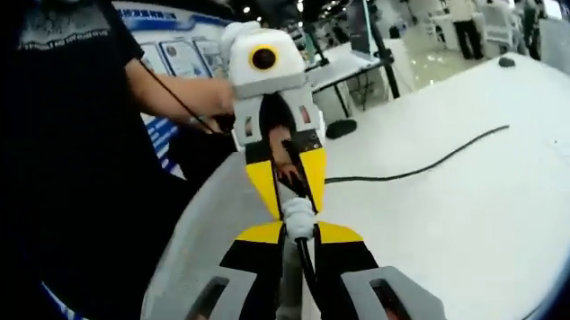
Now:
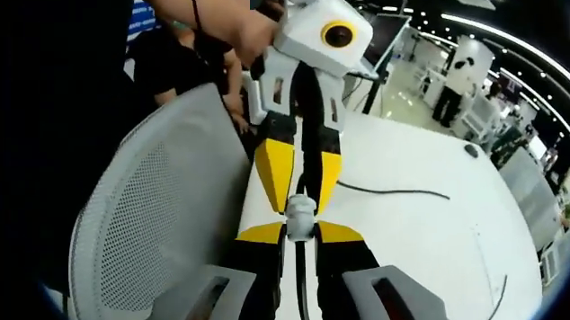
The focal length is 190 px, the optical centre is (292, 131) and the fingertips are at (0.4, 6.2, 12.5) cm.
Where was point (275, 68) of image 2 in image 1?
[243, 112]
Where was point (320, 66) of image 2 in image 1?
[276, 88]
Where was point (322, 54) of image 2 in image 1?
[267, 79]
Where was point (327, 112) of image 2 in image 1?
[298, 119]
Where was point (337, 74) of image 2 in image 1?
[294, 84]
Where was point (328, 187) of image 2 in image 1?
[318, 182]
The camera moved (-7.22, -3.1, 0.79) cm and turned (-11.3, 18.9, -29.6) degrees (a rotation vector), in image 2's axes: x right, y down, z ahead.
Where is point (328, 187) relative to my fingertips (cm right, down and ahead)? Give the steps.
Match in image 1: (318, 182)
Lens distortion: small
Without the rotation = (318, 182) rotated by (11.3, -18.9, 29.6) degrees = (238, 136)
Shift in x = 238 - 328 = -90 px
Pixels from centre = 238 - 292 = -54 px
Depth = (focal length × move right - pixels from centre × move ahead) / shift = (190 × (-7.22) - (-54) × 0.79) / (-90) = (-1371.8 - (-42.66)) / (-90) = -1329.14 / (-90) = 14.8 cm
Right of the camera ≈ 2.9 cm
Down from the camera ≈ 4.6 cm
From the fingertips = (right, down, depth) - fingertips = (2.9, 4.6, 14.8) - (0.4, 6.2, 12.5) = (2.5, -1.6, 2.3) cm
Is that point where the fingertips would close? no
